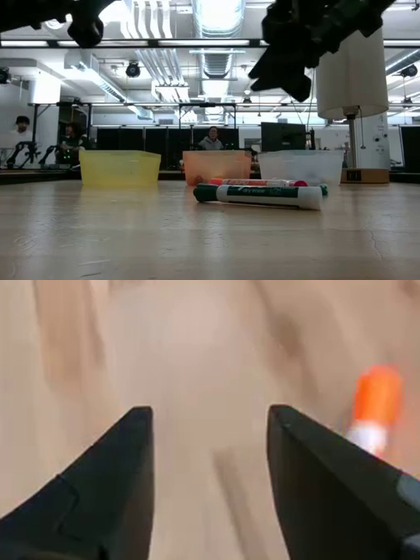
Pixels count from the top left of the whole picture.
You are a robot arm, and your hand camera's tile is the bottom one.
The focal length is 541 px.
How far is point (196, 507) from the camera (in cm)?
26.5
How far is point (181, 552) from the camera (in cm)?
25.7
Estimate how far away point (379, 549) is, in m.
0.067
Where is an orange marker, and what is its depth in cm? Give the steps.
Location: (370, 406)
Opposite edges: (352, 405), (399, 414)
Apparent span = √((399 − 352)² + (414 − 405)²) = 48 px
Actual span ≈ 2.1 cm
Distance from the camera = focal length × actual span ÷ apparent span = 541 × 2.1 ÷ 48 = 23.7 cm
